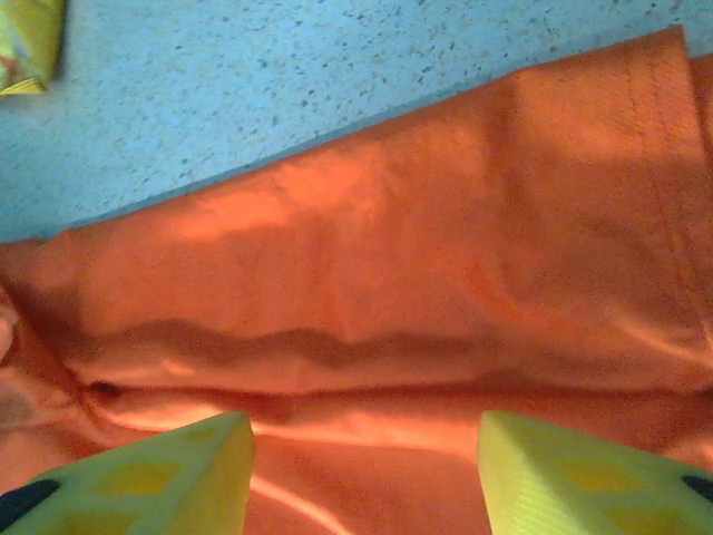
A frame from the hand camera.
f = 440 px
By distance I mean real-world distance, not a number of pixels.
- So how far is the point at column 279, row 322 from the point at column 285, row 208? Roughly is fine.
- 6 centimeters.
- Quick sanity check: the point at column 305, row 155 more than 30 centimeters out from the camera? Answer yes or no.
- No.
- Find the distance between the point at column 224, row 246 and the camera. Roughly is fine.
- 25 centimeters.
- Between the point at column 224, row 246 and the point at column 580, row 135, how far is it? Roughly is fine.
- 18 centimeters.
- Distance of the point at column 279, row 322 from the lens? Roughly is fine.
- 23 centimeters.
